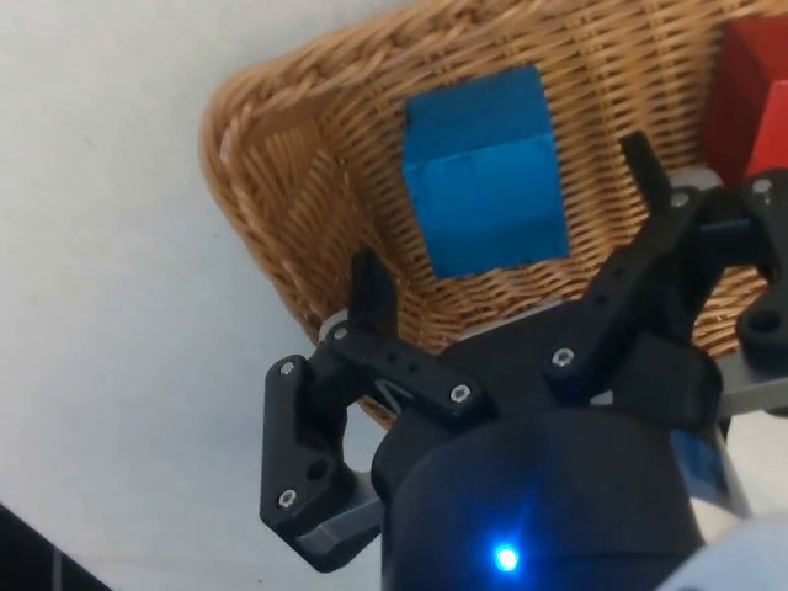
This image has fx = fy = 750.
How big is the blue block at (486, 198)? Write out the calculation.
True size ≈ 6.8 cm
Opposite edges: (464, 83), (500, 267)
Apparent size = √((500 - 464)² + (267 - 83)²) = 187 px
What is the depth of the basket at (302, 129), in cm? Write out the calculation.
True size ≈ 18.0 cm
Opposite edges: (248, 245), (713, 63)
Apparent size = √((713 - 248)² + (245 - 63)²) = 499 px
Distance = focal length · true size / apparent size = 750 · 18.0 / 499 = 27.1 cm
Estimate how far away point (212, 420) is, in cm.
44.1
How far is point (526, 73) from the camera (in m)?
0.266
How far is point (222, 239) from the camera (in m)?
0.346
